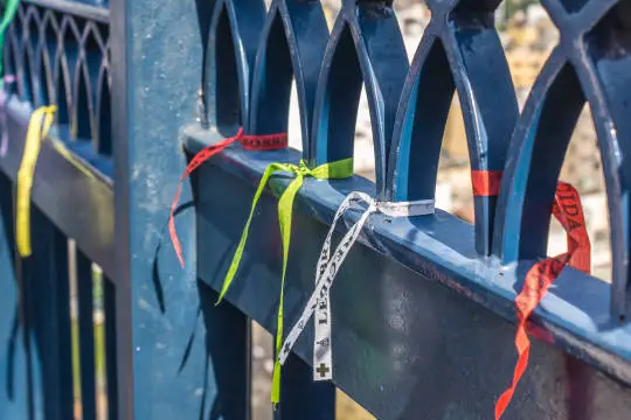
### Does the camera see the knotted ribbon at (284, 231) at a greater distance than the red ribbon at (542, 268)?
Yes

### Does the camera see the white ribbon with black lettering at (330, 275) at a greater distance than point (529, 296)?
Yes

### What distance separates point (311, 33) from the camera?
88.3 centimetres

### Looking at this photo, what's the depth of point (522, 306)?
67.6 centimetres

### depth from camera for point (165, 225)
102.7 centimetres

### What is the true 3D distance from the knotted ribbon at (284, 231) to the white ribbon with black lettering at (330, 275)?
4.5 centimetres

